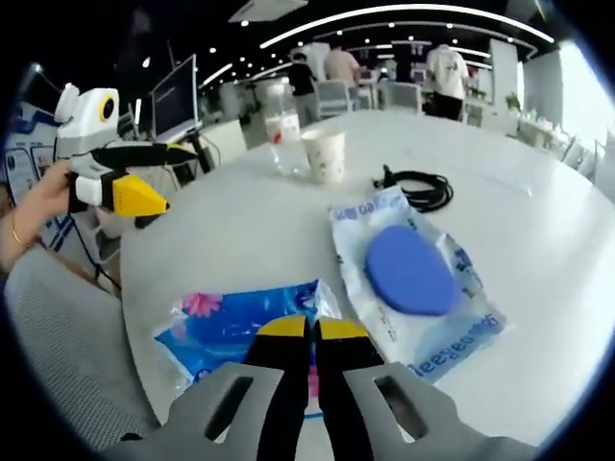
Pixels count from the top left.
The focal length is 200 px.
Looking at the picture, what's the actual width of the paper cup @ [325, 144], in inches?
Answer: 2.3 inches.
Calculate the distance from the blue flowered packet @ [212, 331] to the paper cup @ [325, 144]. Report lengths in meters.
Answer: 0.270 meters.
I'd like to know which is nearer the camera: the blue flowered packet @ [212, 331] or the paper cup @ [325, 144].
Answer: The blue flowered packet.
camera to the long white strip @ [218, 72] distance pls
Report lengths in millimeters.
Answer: 3472 millimeters.
